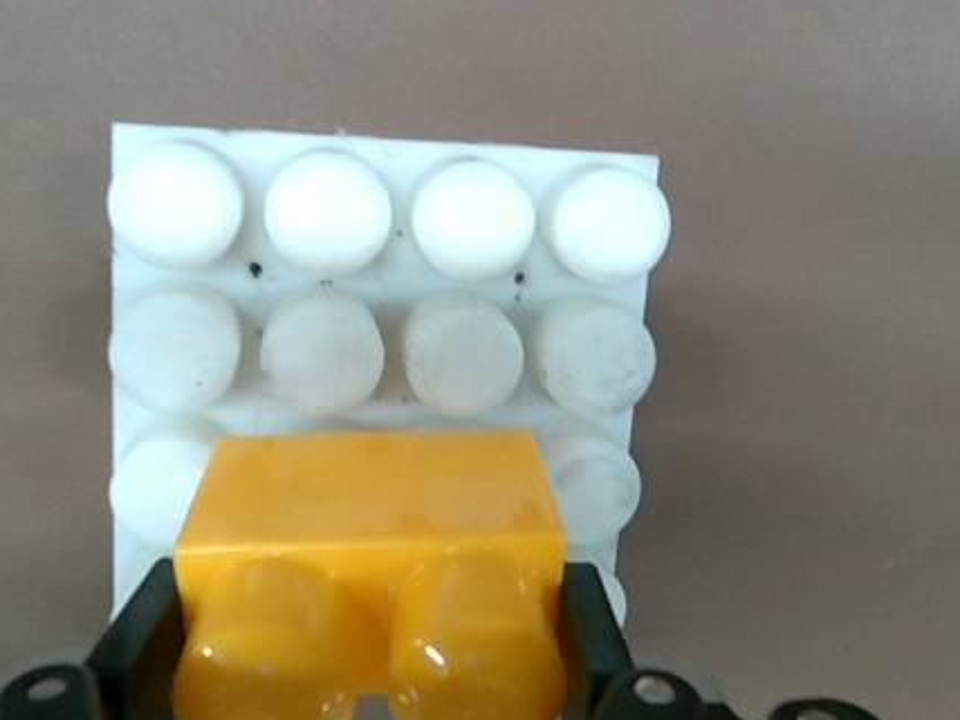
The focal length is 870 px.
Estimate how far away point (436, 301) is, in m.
0.200
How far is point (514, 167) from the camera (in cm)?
20.7
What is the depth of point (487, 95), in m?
0.210
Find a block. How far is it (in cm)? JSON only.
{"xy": [373, 586], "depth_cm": 13.8}
